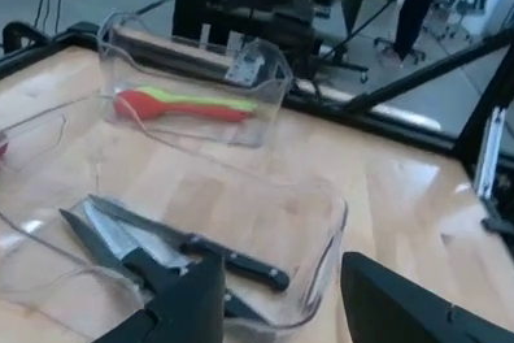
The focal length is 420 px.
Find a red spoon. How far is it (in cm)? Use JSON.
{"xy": [149, 107], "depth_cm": 59.0}
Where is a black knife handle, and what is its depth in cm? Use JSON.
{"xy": [244, 266], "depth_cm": 37.0}
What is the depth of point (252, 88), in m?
0.71
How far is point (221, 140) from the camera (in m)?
0.57
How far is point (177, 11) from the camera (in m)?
1.03
